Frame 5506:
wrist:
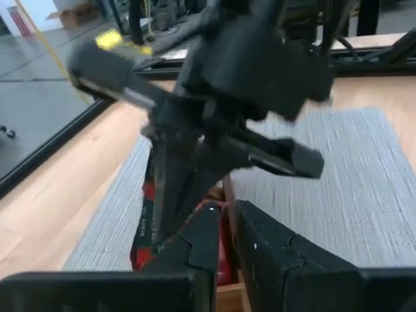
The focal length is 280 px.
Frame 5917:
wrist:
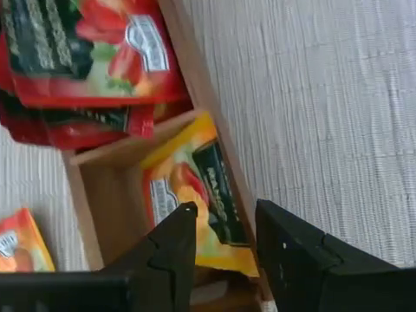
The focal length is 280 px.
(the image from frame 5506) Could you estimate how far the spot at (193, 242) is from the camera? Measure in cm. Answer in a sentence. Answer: I'd estimate 7.0cm.
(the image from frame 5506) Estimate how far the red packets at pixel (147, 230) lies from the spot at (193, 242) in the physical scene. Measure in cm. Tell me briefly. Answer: Around 14.4cm.
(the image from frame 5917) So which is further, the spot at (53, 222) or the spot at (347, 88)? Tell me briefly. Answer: Probably the spot at (53, 222).
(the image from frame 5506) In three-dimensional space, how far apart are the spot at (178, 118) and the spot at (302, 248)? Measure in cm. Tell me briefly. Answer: Roughly 11.8cm in a straight line.
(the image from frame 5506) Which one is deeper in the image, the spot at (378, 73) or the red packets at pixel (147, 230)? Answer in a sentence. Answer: The spot at (378, 73) lies farther out.
